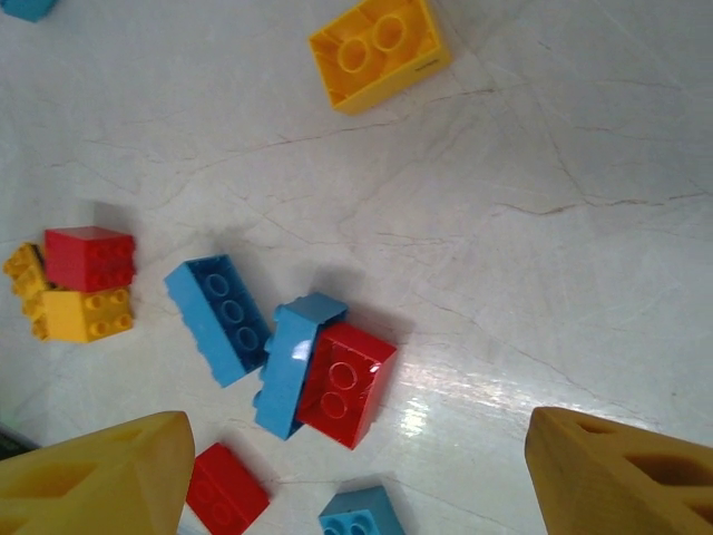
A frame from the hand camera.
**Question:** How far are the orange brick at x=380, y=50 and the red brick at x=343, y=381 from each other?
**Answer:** 5.5 in

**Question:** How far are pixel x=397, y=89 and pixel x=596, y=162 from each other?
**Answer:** 3.2 in

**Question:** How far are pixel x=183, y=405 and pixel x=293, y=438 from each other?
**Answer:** 3.3 in

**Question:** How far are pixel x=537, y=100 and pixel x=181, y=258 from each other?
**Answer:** 8.0 in

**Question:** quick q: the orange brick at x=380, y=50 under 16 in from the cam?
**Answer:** yes

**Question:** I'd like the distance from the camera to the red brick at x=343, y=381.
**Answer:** 7.8 in

